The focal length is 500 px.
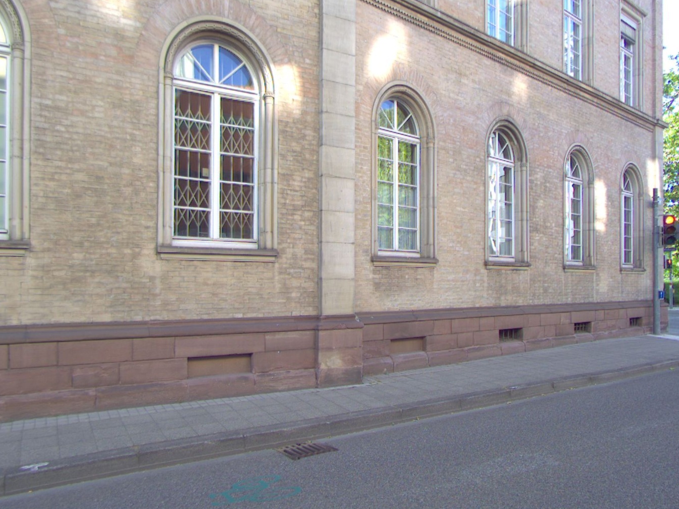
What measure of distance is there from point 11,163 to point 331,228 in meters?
3.87

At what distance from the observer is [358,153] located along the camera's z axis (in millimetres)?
7859

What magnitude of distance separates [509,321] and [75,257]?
807 centimetres

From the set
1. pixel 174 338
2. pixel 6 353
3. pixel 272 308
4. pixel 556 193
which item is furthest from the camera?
pixel 556 193

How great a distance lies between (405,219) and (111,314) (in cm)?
524

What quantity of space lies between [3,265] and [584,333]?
11948 millimetres

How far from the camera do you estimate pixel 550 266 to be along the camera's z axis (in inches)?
452

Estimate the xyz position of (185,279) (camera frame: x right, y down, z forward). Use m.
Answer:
(-1.90, 0.30, 6.02)

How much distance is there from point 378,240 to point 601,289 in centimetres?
763

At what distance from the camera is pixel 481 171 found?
32.2 feet

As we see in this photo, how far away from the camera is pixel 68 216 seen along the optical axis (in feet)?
17.8

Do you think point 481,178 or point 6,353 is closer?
point 6,353

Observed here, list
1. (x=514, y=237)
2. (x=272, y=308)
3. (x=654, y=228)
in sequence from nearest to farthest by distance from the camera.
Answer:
(x=272, y=308), (x=514, y=237), (x=654, y=228)

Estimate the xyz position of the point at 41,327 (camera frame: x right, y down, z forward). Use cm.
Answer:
(-321, 76, 521)

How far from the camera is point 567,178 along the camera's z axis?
40.8ft

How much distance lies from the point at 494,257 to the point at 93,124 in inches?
294

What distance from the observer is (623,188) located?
1442 cm

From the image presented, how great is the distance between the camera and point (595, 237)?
506 inches

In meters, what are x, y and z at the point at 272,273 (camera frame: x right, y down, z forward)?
(-0.90, 0.25, 6.66)

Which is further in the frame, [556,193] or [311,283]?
[556,193]

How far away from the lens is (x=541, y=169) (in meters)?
11.2

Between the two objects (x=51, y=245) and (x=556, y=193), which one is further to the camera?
(x=556, y=193)

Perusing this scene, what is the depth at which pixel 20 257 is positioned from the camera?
5192mm
